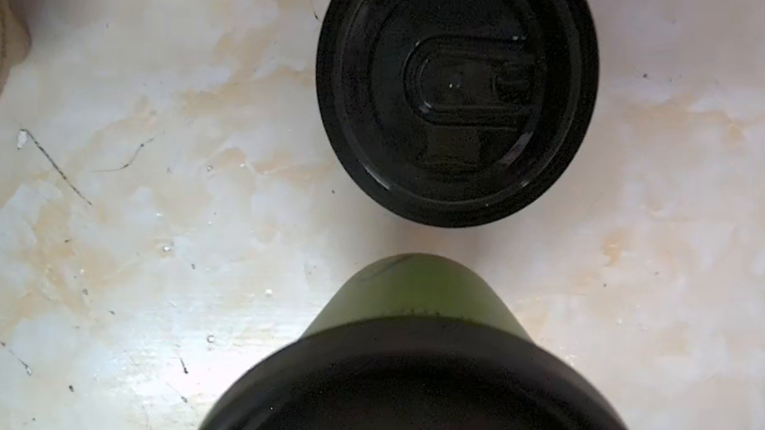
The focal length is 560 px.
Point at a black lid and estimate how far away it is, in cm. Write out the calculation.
Position in the image: (455, 62)
Opposite edges: (317, 69), (597, 69)
Span in the image = 597 - 317 = 280 px
Actual span ≈ 9.0 cm
Distance from the camera = focal length · actual span / span in the image = 560 · 9.0 / 280 = 18.0 cm
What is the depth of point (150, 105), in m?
0.214
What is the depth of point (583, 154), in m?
0.221
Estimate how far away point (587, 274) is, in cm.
23.3
